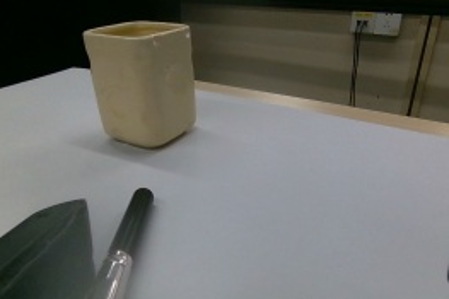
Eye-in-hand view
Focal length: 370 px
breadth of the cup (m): 0.10
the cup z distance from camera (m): 0.32
